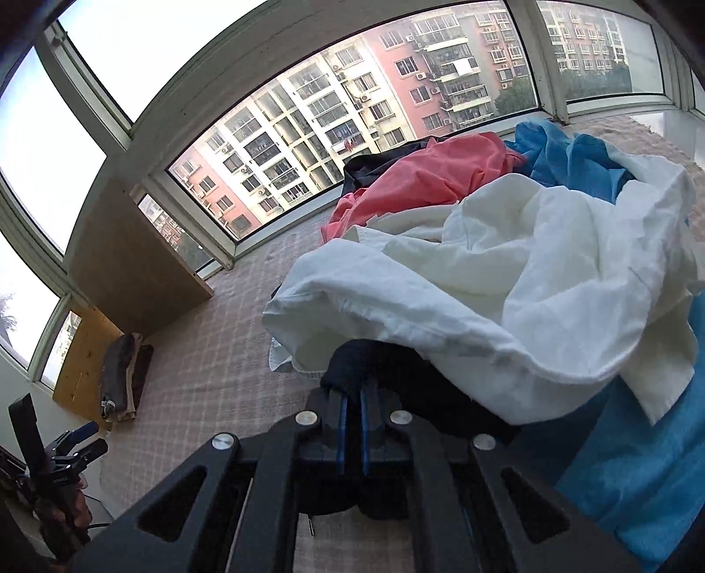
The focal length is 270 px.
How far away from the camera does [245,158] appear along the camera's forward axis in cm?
49.5

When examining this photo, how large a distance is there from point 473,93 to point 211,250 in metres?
0.69

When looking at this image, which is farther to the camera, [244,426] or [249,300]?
[249,300]

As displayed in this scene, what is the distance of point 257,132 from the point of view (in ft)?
1.50

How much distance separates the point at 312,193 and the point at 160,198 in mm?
357

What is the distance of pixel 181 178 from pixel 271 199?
23.5 centimetres

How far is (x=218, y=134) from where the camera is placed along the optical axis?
0.44 meters

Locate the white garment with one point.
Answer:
(485, 287)

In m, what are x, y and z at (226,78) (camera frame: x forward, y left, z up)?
(0.308, 0.210, 0.357)

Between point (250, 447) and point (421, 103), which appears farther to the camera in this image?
point (421, 103)

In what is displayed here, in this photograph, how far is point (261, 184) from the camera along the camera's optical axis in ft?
1.79

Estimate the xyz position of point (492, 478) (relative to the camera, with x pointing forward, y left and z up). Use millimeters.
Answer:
(43, -31, -41)

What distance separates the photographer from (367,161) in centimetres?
47.4

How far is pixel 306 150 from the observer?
501 millimetres

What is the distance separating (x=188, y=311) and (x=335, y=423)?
72.1 cm

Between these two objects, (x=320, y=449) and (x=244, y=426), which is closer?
(x=320, y=449)

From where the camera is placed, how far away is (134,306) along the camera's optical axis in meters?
0.62

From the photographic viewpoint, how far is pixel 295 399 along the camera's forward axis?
32.0cm
